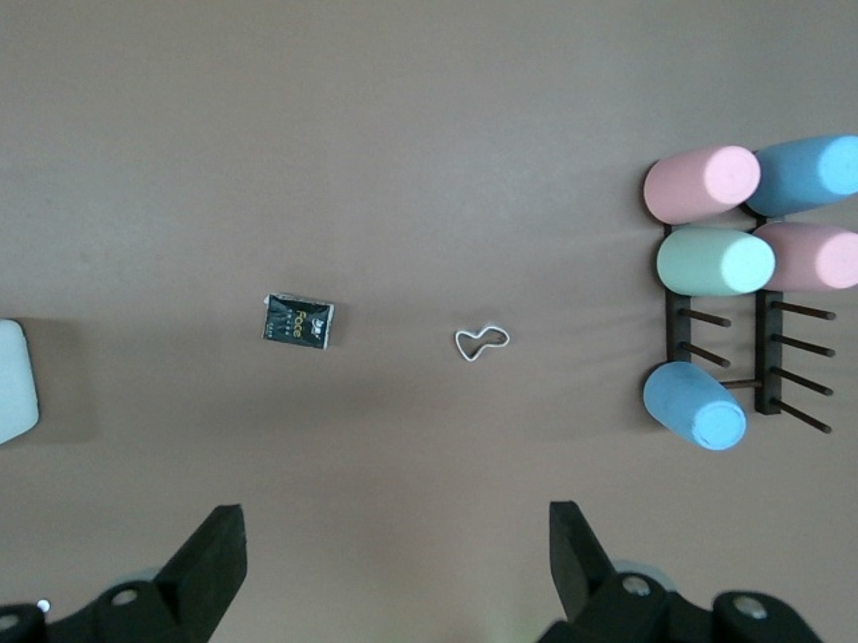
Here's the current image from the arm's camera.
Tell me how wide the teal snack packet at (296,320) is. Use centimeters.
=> 7.7
